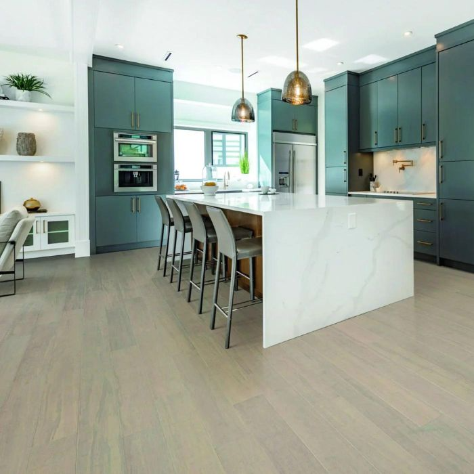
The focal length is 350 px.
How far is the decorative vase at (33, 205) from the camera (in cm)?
488.7
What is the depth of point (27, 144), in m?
4.754
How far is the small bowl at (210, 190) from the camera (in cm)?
395.0
